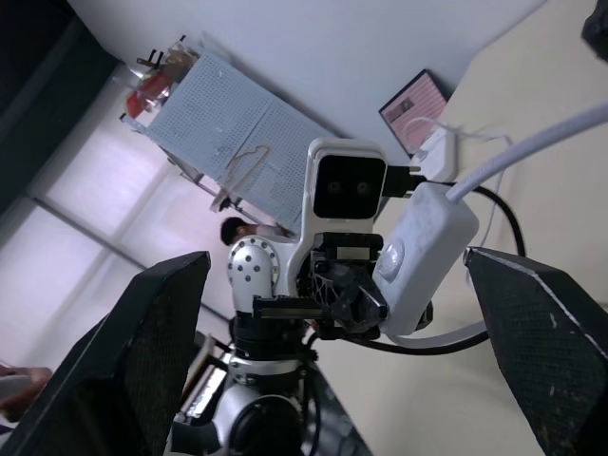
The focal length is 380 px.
Input: From this vantage point, how far off is the point at pixel (423, 257)?
Output: 4.7 inches.
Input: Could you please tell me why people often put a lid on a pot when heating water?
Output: A lid keeps heat and steam in, so the water boils faster and uses less energy.
Input: Need depth of the point at (590, 327) from the camera.
Output: 2.4 inches.
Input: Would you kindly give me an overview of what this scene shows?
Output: The view is tilted and shows a white and black robot arm beside a pale tabletop, with its gripper at a white device attached to cables. Dark gripper jaws frame the lower left and right of the picture. In the background there are a pale panel, bright window-like panes and part of a person's head.
Input: Compare the depth of the point at (260, 368) and the point at (336, 239); which is closer to the camera?
Output: The point at (336, 239).
Input: Not the pixel distance, the real one: how far is the point at pixel (423, 257) from the point at (486, 142)?
Output: 19.8 inches.
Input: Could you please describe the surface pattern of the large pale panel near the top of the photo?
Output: The panel is covered with a regular grid of small dots or holes.
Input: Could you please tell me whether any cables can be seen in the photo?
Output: Yes, there are white and black cables.
